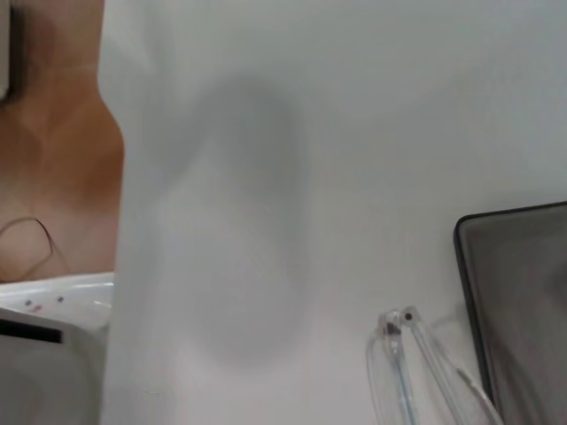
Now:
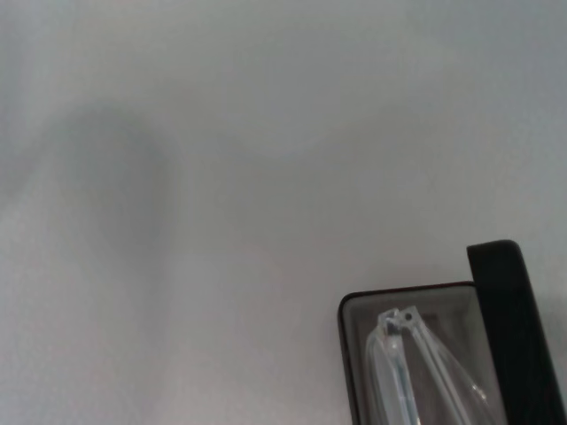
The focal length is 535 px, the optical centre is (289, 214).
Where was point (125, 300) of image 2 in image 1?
[268, 229]
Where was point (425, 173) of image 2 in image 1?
[524, 108]
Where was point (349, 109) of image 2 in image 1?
[450, 56]
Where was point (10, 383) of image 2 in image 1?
[186, 296]
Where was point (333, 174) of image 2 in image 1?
[438, 116]
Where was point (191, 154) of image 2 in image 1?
[311, 107]
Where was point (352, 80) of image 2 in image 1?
[451, 29]
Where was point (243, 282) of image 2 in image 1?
[363, 212]
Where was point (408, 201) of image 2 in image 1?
[509, 134]
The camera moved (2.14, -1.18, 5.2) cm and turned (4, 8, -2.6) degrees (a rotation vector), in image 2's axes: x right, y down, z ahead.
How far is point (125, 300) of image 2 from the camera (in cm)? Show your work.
In image 1: (268, 229)
Lens distortion: small
With the camera's turn undone = (268, 229) rotated by (-4, -8, 2.6) degrees = (190, 264)
Parallax in x = 190 − 125 = 65 px
Pixels from centre = 190 − 289 = -99 px
Depth = (focal length × move right − pixels from centre × move ahead) ÷ parallax = (535 × 2.14 − (-99) × 5.2) ÷ 65 = (1144.9 − (-514.8)) ÷ 65 = 1659.7 ÷ 65 = 25.5 cm
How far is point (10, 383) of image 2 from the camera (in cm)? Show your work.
In image 1: (186, 296)
Lens distortion: small
With the camera's turn undone = (186, 296) rotated by (-4, -8, 2.6) degrees = (99, 332)
Parallax in x = 99 − 10 = 89 px
Pixels from centre = 99 − 289 = -190 px
Depth = (focal length × move right − pixels from centre × move ahead) ÷ parallax = (535 × 2.14 − (-190) × 5.2) ÷ 89 = (1144.9 − (-988)) ÷ 89 = 2132.9 ÷ 89 = 24.0 cm
